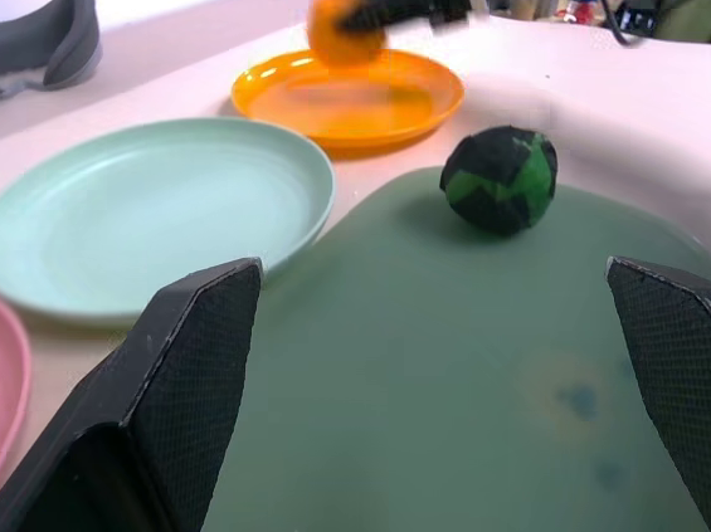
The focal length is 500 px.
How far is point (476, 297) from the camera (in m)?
0.25
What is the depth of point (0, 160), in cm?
36.1
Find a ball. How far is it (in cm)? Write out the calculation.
Location: (501, 177)
Edge pixels: (452, 152), (550, 201)
Apparent size = √((550 - 452)² + (201 - 152)²) = 110 px
Actual size ≈ 5.9 cm
Distance from the camera = focal length · actual size / apparent size = 500 · 5.9 / 110 = 26.8 cm
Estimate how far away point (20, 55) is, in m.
0.50
